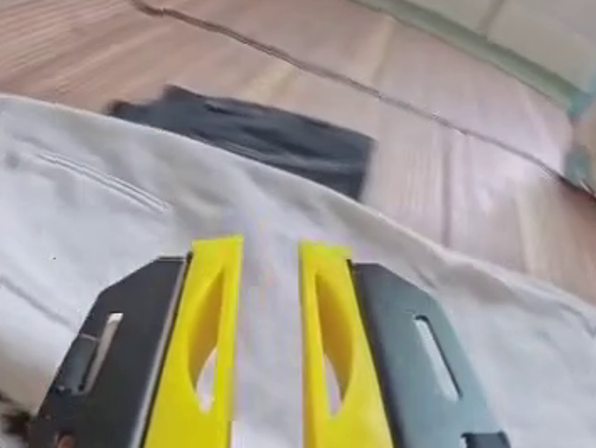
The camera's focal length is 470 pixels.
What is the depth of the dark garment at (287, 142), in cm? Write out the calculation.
Actual size ≈ 26.6 cm
Opposite edges: (158, 98), (366, 169)
Size in pixels = √((366 - 158)² + (169 - 98)²) = 220 px
Depth = focal length · actual size / size in pixels = 470 · 26.6 / 220 = 56.8 cm
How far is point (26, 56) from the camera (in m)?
0.607
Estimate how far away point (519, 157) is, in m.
0.876
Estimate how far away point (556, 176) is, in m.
0.882
